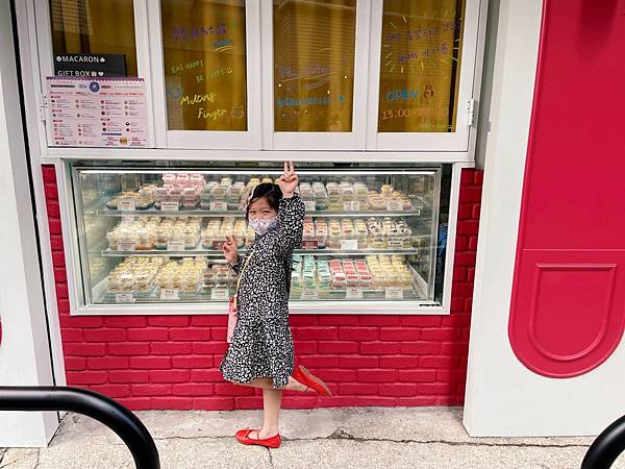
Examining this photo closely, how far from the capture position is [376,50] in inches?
120

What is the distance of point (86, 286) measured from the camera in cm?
336

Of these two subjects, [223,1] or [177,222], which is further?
[177,222]

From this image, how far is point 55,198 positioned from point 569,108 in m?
3.14

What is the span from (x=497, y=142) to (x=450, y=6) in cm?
92

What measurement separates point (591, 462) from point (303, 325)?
6.98 feet

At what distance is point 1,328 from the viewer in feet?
9.89

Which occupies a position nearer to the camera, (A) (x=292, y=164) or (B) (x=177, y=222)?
(A) (x=292, y=164)

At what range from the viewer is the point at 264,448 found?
3.17 m

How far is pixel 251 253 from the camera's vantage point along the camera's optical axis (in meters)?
2.90

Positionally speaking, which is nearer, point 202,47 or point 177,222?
point 202,47

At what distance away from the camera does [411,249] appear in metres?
3.60

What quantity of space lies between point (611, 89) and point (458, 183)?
0.99 metres

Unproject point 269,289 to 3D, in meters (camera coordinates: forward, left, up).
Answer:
(2.86, 0.25, -0.31)

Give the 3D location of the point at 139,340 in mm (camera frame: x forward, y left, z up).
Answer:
(3412, 1192, -727)

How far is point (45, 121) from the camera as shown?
3.02 m

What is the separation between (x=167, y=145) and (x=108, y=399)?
1.90m

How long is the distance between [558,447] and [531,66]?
2384 millimetres

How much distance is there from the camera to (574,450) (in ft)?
10.4

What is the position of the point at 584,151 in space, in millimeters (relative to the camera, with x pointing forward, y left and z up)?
(2895, -1588, 483)

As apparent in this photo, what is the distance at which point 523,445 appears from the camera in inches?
127
